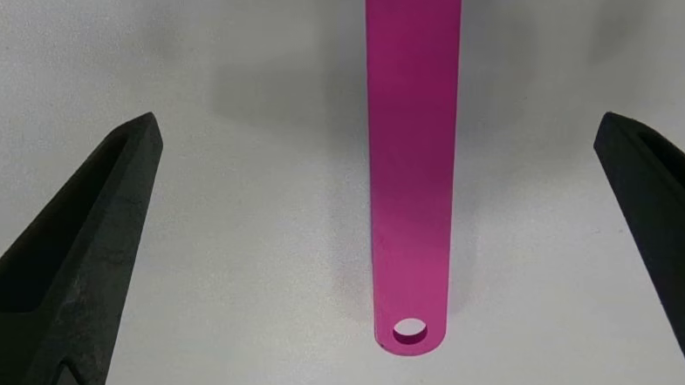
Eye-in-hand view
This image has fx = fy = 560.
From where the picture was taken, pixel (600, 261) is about 16.0 cm away.
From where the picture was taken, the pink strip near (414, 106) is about 12.6 cm away.
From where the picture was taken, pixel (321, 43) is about 13.0 cm away.
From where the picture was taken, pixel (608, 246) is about 15.8 cm away.
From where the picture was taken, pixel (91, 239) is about 8.6 cm away.
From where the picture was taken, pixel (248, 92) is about 13.6 cm away.
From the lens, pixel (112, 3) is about 12.5 cm away.
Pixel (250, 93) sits 13.6 cm from the camera.
